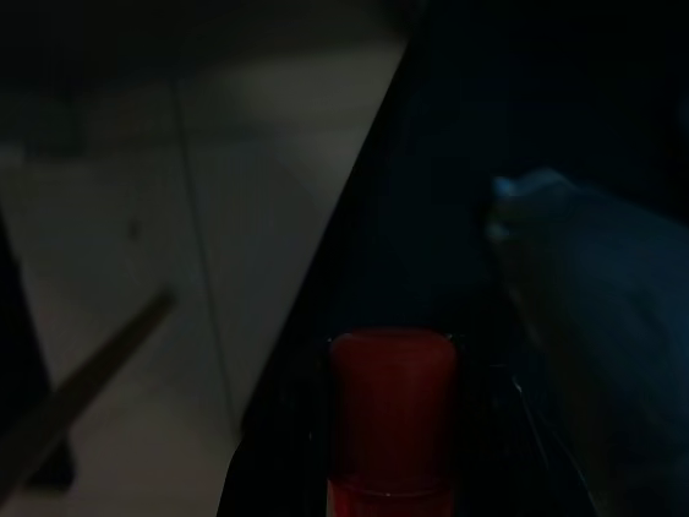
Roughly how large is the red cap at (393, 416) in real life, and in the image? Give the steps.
Real size ≈ 3.0 cm
Edge pixels: (393, 330), (393, 493)
Size in the image = 493 - 330 = 163 px
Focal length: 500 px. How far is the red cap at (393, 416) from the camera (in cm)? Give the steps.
Depth = focal length × real size / size in the image = 500 × 3.0 / 163 = 9.2 cm
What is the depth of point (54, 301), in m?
0.82
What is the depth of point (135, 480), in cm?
84.1
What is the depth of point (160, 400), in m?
0.83
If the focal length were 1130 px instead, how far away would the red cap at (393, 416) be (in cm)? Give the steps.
Depth = focal length × real size / size in the image = 1130 × 3.0 / 163 = 20.8 cm
